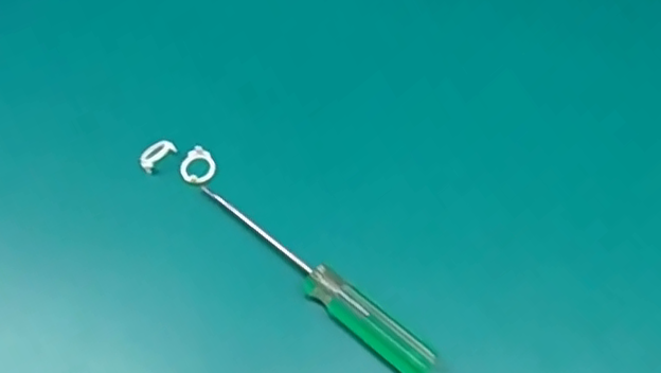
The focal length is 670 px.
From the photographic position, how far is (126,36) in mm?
423

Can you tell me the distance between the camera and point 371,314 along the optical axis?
9.79 inches

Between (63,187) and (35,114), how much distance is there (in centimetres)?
4.6

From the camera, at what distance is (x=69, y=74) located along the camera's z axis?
0.406m

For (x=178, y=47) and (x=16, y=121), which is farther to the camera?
(x=178, y=47)

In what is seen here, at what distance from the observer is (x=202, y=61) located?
439 millimetres

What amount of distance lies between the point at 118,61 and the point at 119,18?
0.027 meters

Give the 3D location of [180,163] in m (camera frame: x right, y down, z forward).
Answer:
(-0.066, -0.010, 0.293)

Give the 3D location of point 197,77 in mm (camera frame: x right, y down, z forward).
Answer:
(-88, -72, 444)

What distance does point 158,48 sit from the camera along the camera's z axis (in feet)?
1.427

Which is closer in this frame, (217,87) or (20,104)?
(20,104)

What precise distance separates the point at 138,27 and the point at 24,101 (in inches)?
3.23

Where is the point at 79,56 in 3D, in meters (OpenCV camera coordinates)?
(-0.153, -0.079, 0.410)

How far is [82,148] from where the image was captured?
0.416 m

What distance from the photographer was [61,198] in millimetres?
404

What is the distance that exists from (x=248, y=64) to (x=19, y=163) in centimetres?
15.0

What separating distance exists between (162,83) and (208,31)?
46 mm

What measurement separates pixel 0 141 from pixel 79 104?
5.2 cm

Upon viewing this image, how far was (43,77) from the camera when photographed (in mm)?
408

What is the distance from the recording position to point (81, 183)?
41.4 cm
